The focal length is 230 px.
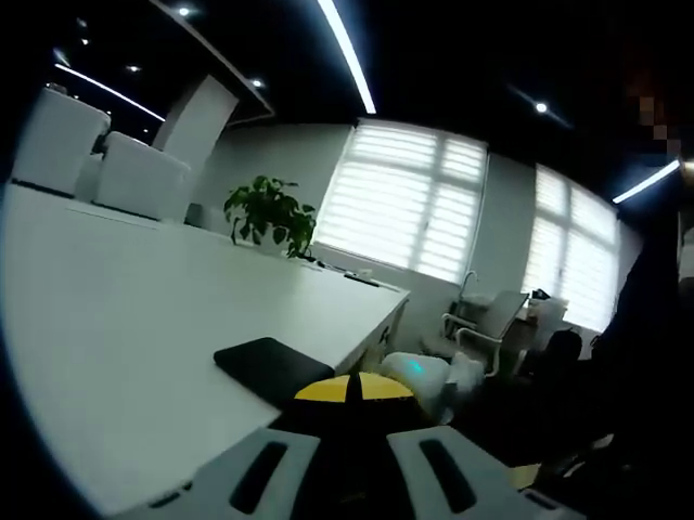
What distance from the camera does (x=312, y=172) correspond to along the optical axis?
2.735m

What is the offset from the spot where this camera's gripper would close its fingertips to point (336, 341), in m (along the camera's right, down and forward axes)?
(-0.012, 0.014, 0.058)

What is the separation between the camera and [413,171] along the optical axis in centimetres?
246.3

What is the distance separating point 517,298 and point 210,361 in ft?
5.478

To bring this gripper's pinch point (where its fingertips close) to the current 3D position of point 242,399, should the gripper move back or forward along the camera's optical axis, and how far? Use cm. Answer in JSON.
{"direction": "back", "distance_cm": 5.1}

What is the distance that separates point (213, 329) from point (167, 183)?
2.778ft

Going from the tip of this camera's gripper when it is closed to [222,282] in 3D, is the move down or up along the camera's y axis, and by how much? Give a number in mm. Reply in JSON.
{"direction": "up", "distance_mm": 29}

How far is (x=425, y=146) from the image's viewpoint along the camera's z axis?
2.457 metres

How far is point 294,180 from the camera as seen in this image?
2.785 meters

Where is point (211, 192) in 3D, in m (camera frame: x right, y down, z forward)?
(-2.382, -1.199, 3.164)

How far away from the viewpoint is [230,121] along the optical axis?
3.177m

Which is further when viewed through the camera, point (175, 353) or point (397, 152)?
point (397, 152)

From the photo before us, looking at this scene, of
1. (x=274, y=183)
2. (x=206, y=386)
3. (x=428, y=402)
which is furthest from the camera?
(x=274, y=183)

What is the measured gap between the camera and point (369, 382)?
0.309ft

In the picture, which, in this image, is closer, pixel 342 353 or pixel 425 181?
pixel 342 353

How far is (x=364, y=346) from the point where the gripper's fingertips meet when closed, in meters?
0.108

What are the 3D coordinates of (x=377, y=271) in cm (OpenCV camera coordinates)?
(25.0, 8.0, 240.8)

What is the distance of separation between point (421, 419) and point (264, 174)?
3.417 meters

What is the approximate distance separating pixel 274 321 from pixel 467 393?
161 millimetres

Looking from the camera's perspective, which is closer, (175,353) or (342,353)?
(175,353)

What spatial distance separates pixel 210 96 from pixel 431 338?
362.6 centimetres

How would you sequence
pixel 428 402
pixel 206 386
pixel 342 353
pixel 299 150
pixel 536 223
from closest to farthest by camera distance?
pixel 206 386 → pixel 428 402 → pixel 342 353 → pixel 536 223 → pixel 299 150

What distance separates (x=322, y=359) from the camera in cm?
14.1

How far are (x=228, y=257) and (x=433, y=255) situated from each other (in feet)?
7.152

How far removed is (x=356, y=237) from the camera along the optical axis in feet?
8.349

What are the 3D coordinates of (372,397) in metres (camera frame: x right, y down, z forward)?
(0.008, 0.055, 0.083)

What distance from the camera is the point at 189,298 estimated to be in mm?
148
